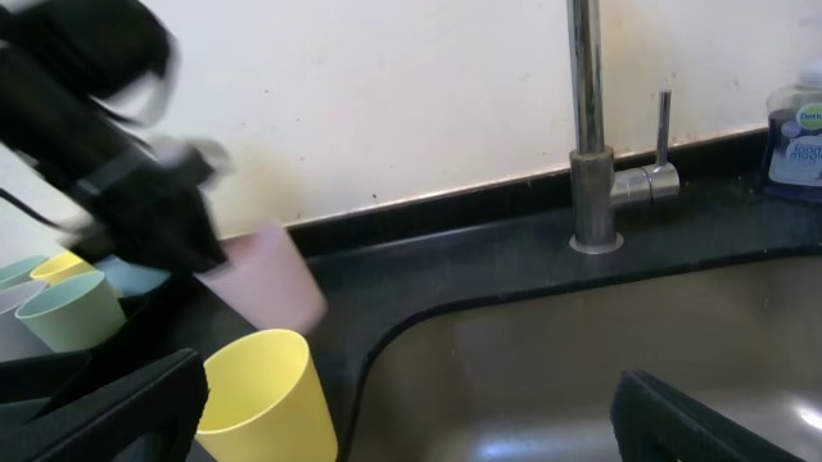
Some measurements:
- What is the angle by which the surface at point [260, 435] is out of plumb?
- 2 degrees
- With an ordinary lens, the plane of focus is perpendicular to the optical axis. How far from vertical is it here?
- 27 degrees
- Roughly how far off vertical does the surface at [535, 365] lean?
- 5 degrees
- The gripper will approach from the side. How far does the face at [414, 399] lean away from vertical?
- 6 degrees
